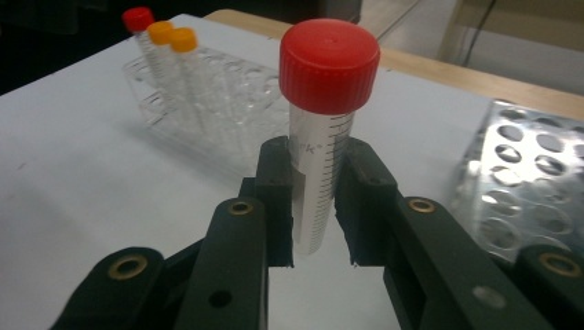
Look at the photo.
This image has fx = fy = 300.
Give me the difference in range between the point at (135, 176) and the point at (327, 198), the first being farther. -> Close to 19.5 centimetres.
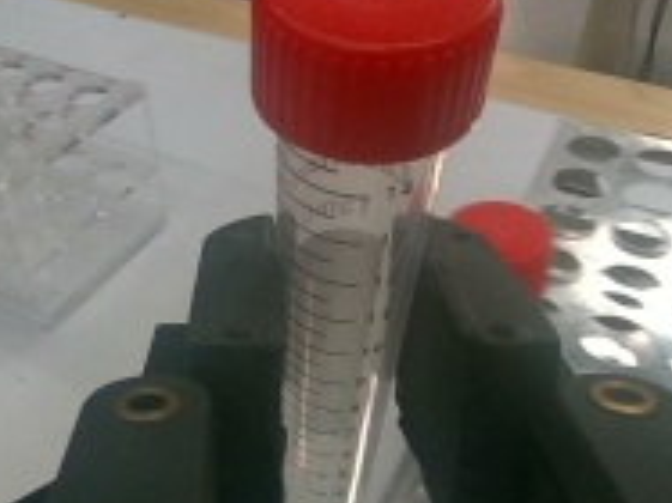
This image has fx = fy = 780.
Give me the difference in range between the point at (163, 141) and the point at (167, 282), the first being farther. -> Close to 8.4 centimetres.
